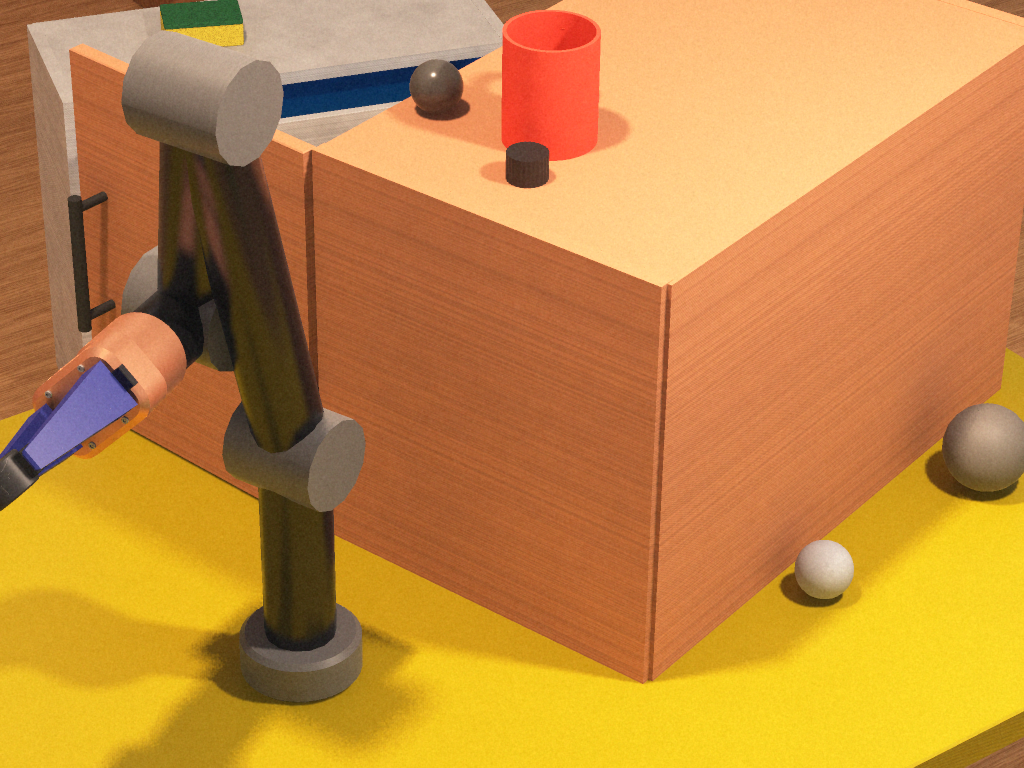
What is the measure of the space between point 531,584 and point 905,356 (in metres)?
0.365

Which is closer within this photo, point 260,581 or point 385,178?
point 385,178

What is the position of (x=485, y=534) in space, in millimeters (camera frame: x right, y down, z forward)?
(-20, 112, 2102)

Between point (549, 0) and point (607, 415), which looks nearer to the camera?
point (607, 415)

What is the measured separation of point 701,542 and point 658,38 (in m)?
0.413

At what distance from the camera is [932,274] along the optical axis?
2214 millimetres

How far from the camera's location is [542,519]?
6.742 feet

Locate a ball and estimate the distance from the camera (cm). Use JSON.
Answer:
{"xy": [824, 569], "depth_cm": 212.4}

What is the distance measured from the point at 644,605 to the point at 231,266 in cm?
41.7

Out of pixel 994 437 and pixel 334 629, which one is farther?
pixel 994 437

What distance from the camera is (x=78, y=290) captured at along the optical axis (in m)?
2.238

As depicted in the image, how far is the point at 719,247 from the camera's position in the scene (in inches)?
75.95

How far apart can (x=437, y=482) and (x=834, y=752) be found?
0.356 m

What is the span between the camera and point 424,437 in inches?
82.60

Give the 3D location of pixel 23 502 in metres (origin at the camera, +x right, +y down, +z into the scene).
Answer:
(-0.387, 0.094, 2.247)

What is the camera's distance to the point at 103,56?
2.165 metres

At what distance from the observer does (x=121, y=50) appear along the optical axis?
11.323ft

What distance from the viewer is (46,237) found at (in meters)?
3.659
